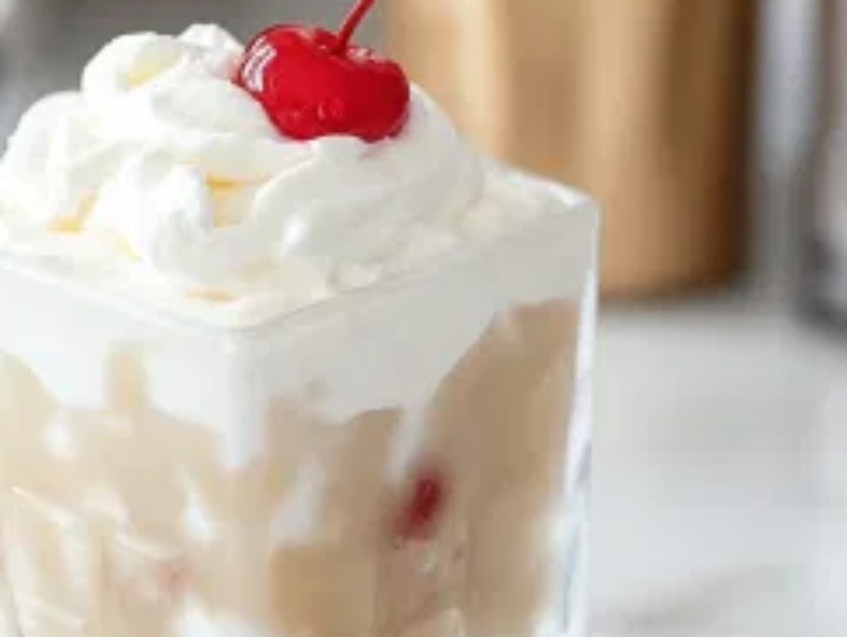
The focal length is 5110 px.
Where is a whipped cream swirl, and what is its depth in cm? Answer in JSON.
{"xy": [222, 180], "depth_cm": 66.5}
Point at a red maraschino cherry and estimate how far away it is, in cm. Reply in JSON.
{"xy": [337, 64], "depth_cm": 66.8}
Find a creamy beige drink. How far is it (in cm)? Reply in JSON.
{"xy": [239, 456], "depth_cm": 64.7}
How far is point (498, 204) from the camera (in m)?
0.69
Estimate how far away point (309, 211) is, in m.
0.66
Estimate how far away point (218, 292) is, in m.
0.66
